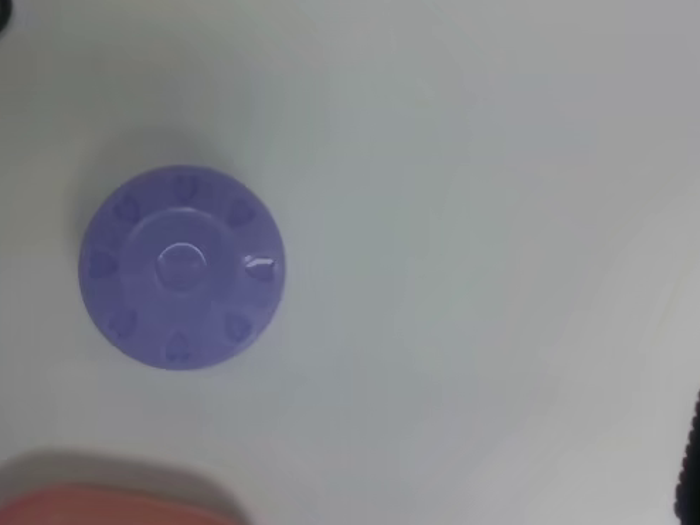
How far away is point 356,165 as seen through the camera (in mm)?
379

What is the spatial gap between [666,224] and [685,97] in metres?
0.06

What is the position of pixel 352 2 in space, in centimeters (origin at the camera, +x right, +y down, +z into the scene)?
(0.1, -11.7, 38.7)

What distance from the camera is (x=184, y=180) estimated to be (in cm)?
32.0

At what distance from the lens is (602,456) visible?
37.1 centimetres

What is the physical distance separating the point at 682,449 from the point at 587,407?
0.04 meters

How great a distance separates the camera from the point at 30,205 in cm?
36.9

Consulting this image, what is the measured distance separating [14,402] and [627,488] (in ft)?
0.84

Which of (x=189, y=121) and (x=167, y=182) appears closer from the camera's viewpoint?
(x=167, y=182)

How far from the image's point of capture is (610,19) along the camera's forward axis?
39.3 cm

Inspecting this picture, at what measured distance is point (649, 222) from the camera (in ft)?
1.26

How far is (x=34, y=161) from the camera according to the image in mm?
371

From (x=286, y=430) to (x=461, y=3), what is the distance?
204 mm

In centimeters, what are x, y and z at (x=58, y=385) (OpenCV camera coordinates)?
(-12.2, 5.1, 36.2)

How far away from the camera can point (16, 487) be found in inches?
13.97

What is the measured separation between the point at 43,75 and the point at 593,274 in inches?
10.03

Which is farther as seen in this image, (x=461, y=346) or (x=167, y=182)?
(x=461, y=346)

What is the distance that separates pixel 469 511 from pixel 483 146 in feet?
0.51

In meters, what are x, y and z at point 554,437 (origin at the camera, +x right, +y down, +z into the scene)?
(0.086, 0.074, 0.371)

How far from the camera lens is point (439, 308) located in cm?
37.4
